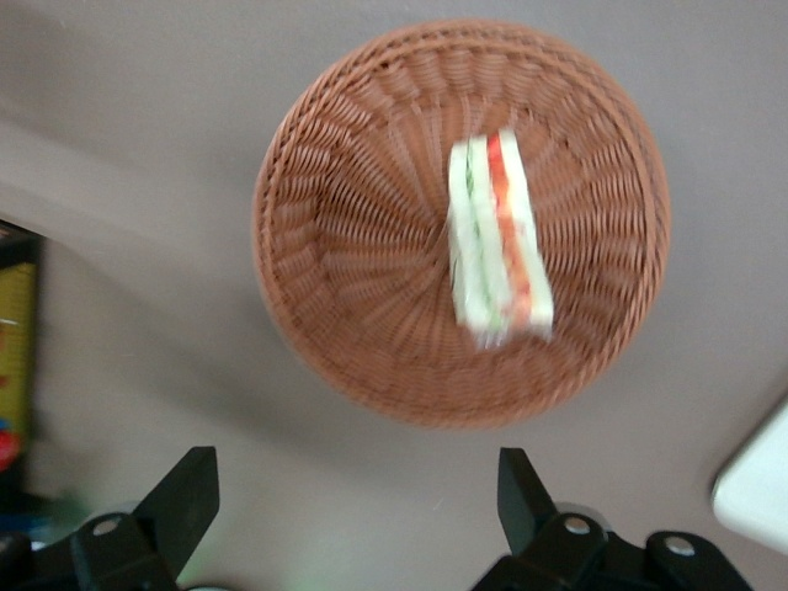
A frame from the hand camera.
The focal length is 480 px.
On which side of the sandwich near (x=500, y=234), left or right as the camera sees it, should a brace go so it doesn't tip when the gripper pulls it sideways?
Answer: Left.
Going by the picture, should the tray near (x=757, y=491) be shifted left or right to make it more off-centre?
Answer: Right.
